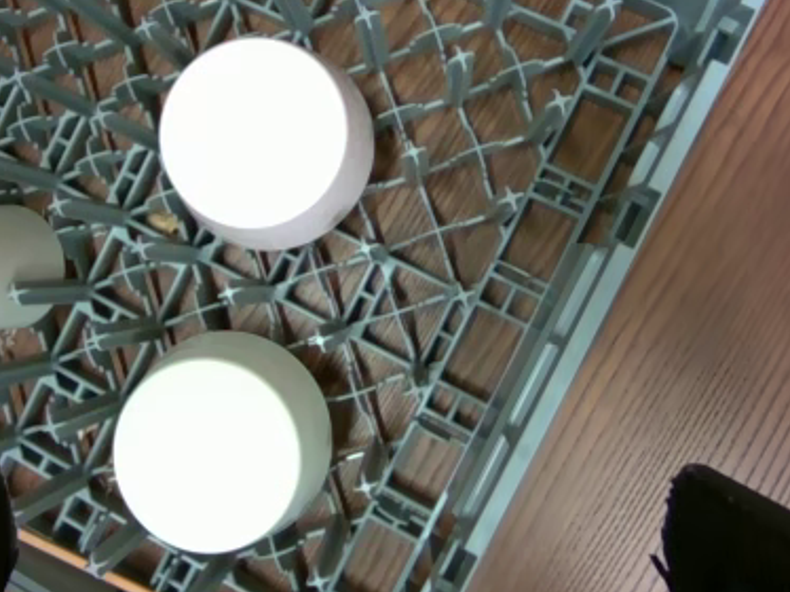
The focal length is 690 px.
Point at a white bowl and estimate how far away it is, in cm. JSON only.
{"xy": [220, 442], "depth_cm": 34.2}
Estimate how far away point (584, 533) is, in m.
0.41
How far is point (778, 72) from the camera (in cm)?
40.4
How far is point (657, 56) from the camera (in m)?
0.41
